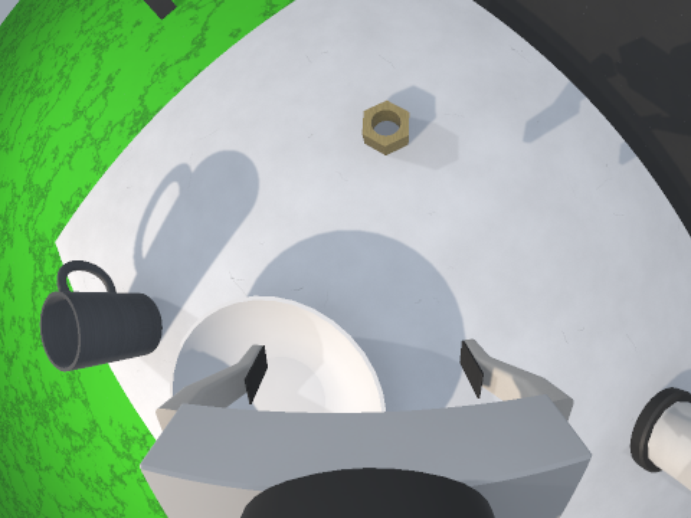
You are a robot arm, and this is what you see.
Operator: How far does the mug at x=97, y=321 sit from the bowl at x=294, y=357? A rough figure will do. Use a full sentence.
Robot: Measured point to point, the bowl at x=294, y=357 and the mug at x=97, y=321 are 0.17 m apart.
Operator: The mug at x=97, y=321 or the nut at x=379, y=117, farther from camera? Use a full sentence.
Robot: Between the mug at x=97, y=321 and the nut at x=379, y=117, the greater distance from the camera belongs to the nut.
Operator: How do the point at x=118, y=386 and the point at x=533, y=320 compare, which is closer to the camera? Use a full sentence.
Robot: For the point at x=118, y=386 versus the point at x=533, y=320, closer to the camera is the point at x=533, y=320.
Operator: The point at x=516, y=331 is how far from the camera? A rough figure will do. Use a full sentence.
Robot: The distance between the lens and the point at x=516, y=331 is 0.26 m.
